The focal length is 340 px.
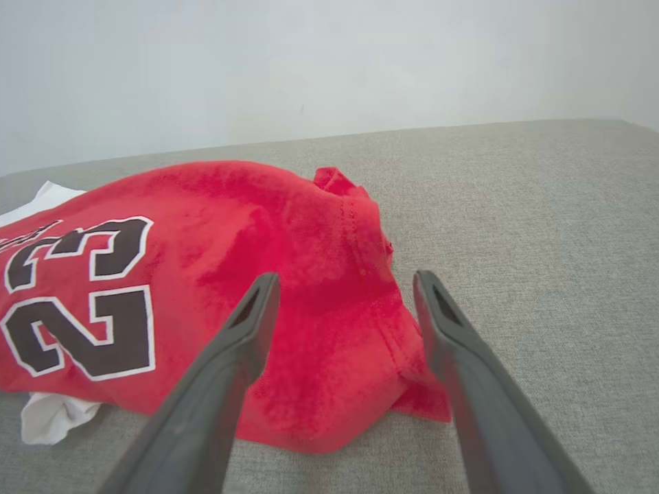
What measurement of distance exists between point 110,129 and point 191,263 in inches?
26.27

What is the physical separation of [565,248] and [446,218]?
82 mm

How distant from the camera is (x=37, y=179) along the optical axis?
1.562 feet

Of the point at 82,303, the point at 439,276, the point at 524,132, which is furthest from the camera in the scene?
the point at 524,132

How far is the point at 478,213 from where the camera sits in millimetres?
250

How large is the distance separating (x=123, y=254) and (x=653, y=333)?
281 mm

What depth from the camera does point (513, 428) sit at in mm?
57

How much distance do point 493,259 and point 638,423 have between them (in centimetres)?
11.2

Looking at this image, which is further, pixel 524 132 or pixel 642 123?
pixel 642 123

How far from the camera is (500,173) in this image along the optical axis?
0.295m

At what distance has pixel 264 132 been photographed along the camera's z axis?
2.159 feet

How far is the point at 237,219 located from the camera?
189 millimetres

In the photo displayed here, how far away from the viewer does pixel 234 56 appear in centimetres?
59.5

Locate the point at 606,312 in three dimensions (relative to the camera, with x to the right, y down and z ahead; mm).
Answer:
(153, 36, 169)

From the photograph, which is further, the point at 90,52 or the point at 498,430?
the point at 90,52

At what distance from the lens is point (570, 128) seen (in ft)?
1.272

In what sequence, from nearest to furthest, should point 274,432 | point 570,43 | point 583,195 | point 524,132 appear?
point 274,432 → point 583,195 → point 524,132 → point 570,43

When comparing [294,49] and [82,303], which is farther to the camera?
[294,49]

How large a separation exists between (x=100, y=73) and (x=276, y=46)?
0.324 meters

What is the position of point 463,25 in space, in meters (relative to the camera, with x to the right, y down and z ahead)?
(0.209, -0.345, 0.526)

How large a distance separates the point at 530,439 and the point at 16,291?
0.234 m

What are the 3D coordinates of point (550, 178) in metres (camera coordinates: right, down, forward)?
(0.193, -0.061, 0.281)

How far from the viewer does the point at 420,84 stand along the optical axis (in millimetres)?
580
